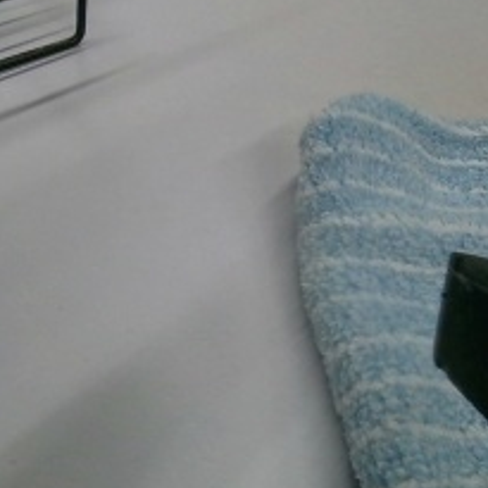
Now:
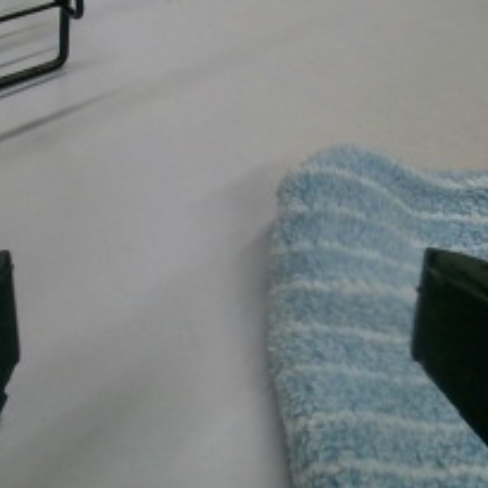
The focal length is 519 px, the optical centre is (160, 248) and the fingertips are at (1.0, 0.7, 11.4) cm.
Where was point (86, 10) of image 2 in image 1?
out of view
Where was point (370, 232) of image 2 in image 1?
[393, 172]
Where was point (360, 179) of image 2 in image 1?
[381, 123]
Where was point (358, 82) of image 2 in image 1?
[366, 48]
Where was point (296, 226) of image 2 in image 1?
[322, 167]
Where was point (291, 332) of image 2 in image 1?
[324, 266]
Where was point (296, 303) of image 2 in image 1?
[327, 239]
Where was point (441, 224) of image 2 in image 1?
[460, 170]
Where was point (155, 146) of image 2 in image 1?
[176, 112]
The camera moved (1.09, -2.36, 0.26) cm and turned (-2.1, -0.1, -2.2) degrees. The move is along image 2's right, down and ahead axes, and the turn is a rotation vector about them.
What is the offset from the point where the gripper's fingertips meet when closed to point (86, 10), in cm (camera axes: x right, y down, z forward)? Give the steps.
In image 1: out of view, so can't triangulate
Depth ≈ 26.5 cm
Right of the camera = (x − centre x) × depth ÷ focal length = (86 − 160) × 26.5 ÷ 519 = -3.8 cm
Down from the camera = (y − centre y) × depth ÷ focal length = (10 − 248) × 26.5 ÷ 519 = -12.2 cm
From the fingertips = (right, down, depth) − fingertips = (-3.8, -12.2, 26.5) − (1.0, 0.7, 11.4) = (-4.8, -12.9, 15.1) cm
If I closed now, would that point be between the fingertips? no
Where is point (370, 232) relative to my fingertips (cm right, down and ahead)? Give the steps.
In image 1: (393, 172)
Lens distortion: small
With the camera's turn undone = (393, 172) rotated by (2.1, 0.1, 2.2) degrees = (399, 161)
Shift in y = 161 − 232 = -71 px
Pixels from centre = 161 − 248 = -87 px
Depth = (focal length × move down − pixels from centre × move ahead) ÷ shift = (519 × (-2.36) − (-87) × 0.26) ÷ (-71) = (-1224.84 − (-22.62)) ÷ (-71) = -1202.22 ÷ (-71) = 16.9 cm
Right of the camera = (x − centre x) × depth ÷ focal length = (370 − 160) × 16.9 ÷ 519 = 6.8 cm
Down from the camera = (y − centre y) × depth ÷ focal length = (232 − 248) × 16.9 ÷ 519 = -0.5 cm
From the fingertips = (right, down, depth) − fingertips = (6.8, -0.5, 16.9) − (1.0, 0.7, 11.4) = (5.8, -1.2, 5.5) cm
If I closed now, would that point be between the fingertips? no
